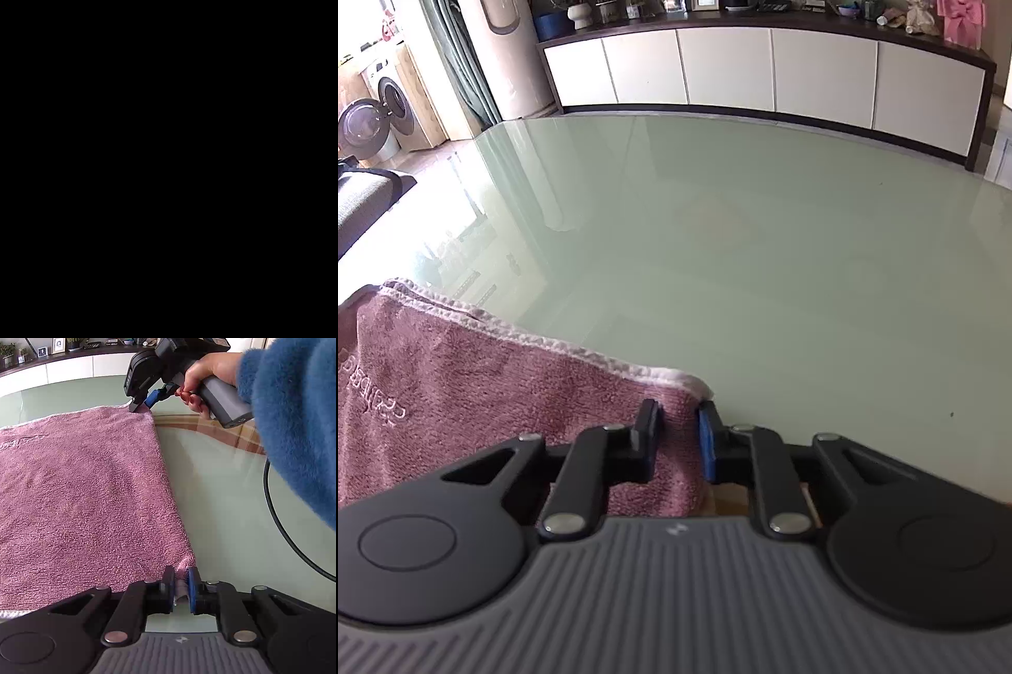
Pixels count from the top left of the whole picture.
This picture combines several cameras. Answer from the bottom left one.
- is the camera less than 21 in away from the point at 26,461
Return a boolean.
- True
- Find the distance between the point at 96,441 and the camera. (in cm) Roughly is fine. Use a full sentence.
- The point at 96,441 appears at a camera distance of 32 cm.
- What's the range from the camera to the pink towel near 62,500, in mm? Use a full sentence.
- Relative to the camera, the pink towel near 62,500 sits at a depth of 244 mm.
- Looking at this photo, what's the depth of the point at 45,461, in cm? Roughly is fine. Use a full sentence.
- The range from the camera to the point at 45,461 is 29 cm.
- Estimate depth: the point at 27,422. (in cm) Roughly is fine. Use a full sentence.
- From the lens, the point at 27,422 is about 38 cm away.
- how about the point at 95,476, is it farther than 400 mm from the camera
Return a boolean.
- False
